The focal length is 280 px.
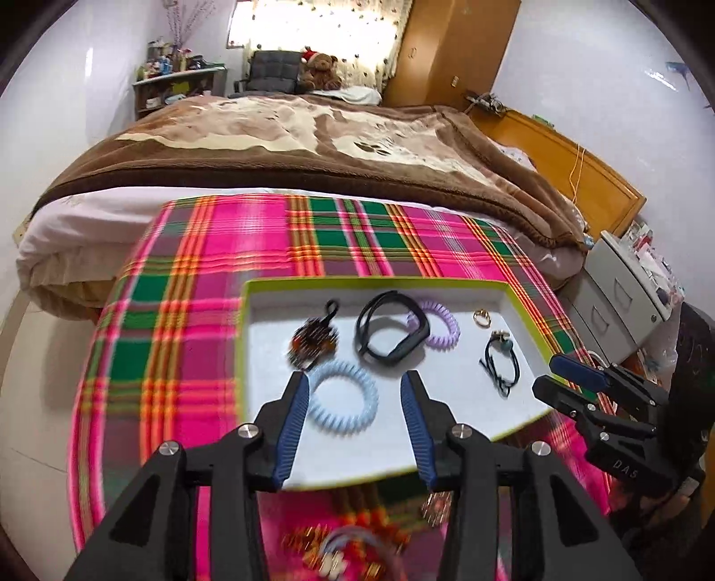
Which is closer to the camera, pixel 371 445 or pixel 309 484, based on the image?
pixel 309 484

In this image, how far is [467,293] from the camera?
0.276 meters

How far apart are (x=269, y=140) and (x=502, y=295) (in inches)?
28.43

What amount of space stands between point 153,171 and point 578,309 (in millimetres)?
1321

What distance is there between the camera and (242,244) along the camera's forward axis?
0.904ft

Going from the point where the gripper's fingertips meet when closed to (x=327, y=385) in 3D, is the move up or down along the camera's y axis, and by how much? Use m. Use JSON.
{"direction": "down", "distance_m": 0.021}

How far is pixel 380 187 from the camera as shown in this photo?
0.499m

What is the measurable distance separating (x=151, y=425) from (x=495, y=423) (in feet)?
0.880

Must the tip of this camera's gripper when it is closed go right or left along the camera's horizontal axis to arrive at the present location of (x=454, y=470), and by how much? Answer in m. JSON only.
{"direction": "right", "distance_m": 0.030}

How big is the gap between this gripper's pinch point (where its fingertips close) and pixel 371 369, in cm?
8.3

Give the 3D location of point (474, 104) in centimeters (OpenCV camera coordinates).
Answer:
(87.7, -146.5, 143.7)

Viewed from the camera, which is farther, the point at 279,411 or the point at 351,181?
the point at 351,181

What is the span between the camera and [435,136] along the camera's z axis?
4.113 ft

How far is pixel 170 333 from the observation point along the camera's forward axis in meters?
0.188

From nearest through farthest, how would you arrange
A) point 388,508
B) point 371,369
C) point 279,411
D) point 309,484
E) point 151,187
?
point 279,411 < point 309,484 < point 388,508 < point 371,369 < point 151,187

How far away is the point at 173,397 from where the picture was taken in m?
0.158

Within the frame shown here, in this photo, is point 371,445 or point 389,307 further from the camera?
point 389,307

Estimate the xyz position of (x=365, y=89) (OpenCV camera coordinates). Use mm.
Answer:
(105, -1896, 1836)

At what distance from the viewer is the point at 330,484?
4.79 inches

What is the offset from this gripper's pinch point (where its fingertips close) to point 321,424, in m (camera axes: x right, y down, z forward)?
(-0.021, 0.043, 0.041)

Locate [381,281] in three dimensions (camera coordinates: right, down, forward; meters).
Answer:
(0.025, -0.023, 0.238)

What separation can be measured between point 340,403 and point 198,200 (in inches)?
12.65

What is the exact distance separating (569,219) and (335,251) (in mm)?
968

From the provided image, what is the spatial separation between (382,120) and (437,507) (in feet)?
5.093

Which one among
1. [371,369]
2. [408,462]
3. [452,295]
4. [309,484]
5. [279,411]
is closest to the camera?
[279,411]

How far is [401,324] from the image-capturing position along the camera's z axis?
248 mm

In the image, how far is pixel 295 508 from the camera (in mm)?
134
